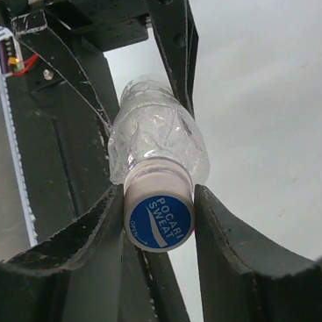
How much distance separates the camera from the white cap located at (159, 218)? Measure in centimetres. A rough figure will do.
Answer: 13
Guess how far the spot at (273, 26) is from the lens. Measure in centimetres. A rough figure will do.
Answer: 44
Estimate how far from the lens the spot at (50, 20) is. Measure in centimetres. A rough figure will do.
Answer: 19
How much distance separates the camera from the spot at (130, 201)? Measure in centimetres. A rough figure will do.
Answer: 14
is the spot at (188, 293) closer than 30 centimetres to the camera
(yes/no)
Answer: No.
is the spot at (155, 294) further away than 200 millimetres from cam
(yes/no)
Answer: Yes.
